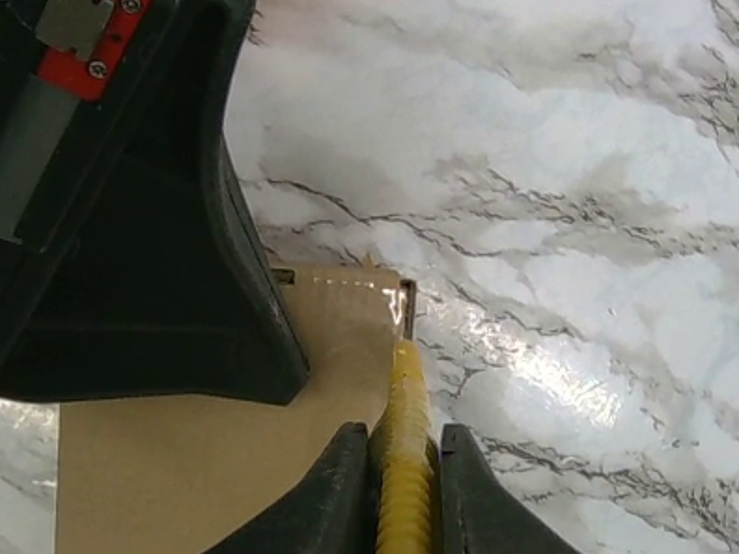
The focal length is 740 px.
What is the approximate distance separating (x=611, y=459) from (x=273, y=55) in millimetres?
193

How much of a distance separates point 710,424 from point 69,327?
9.28 inches

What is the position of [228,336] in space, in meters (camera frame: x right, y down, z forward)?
(-0.033, 0.014, 0.177)

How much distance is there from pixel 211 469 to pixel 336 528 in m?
0.13

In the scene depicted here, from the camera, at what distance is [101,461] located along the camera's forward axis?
0.693 feet

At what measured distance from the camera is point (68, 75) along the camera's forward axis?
10.1 cm

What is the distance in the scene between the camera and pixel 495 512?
0.308 ft

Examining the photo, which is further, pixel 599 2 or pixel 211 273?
pixel 599 2

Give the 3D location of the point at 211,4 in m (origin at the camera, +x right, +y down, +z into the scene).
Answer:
(-0.022, -0.038, 0.109)

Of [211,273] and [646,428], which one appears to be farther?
[646,428]

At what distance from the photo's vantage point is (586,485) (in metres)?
0.27

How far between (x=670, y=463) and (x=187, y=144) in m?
0.23

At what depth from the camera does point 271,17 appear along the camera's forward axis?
262 mm

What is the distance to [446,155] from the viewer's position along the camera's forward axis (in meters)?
0.27

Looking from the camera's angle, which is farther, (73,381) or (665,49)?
(665,49)

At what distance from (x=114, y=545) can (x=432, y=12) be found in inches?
8.01

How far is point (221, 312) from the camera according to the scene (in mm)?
169

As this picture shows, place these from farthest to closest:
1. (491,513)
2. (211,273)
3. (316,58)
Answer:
(316,58) > (211,273) > (491,513)

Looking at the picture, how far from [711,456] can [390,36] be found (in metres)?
0.20

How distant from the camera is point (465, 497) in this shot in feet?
0.33

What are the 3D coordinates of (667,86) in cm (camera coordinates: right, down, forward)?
(11.2, -7.2, 27.3)

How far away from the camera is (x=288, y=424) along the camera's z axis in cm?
21.0

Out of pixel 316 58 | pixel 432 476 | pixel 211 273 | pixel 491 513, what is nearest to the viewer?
pixel 491 513
